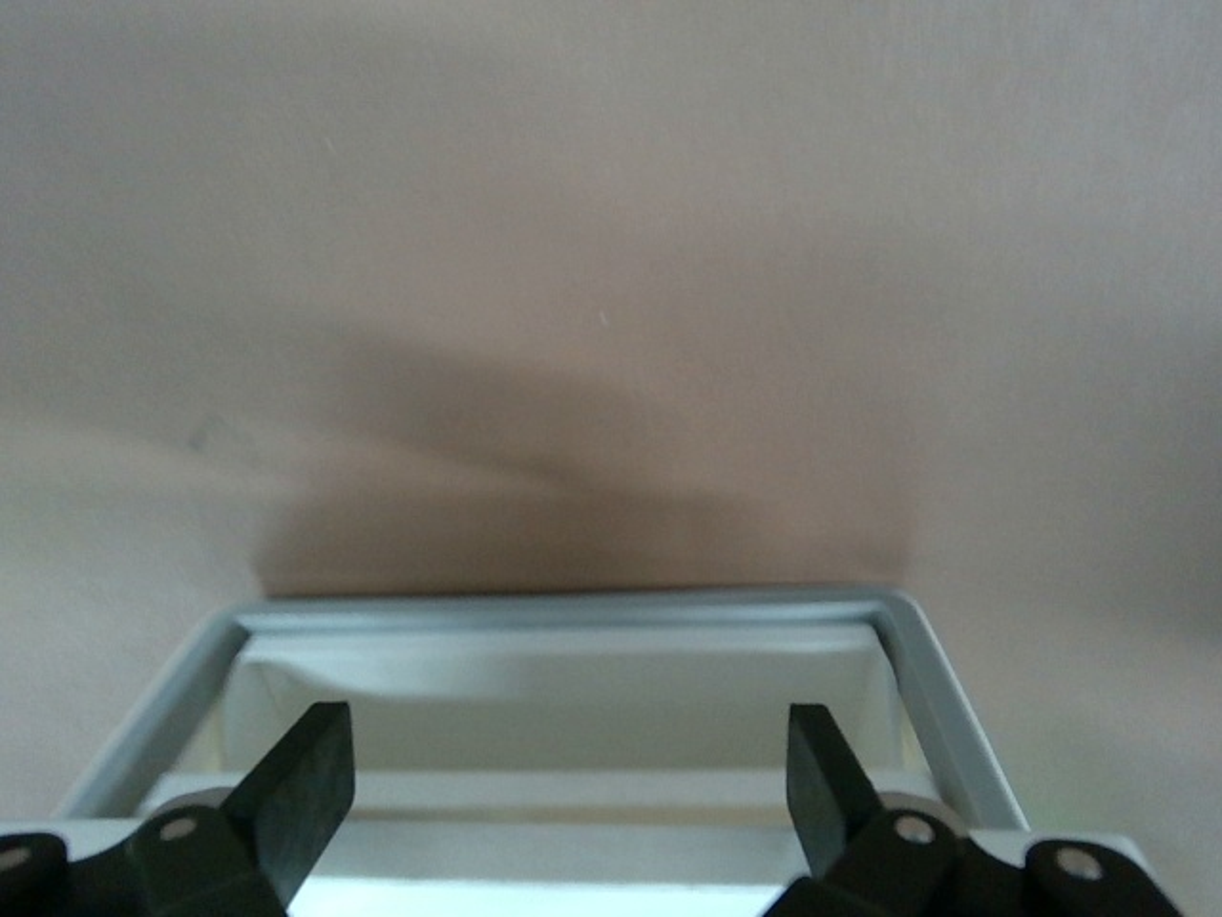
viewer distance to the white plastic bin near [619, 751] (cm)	32.2
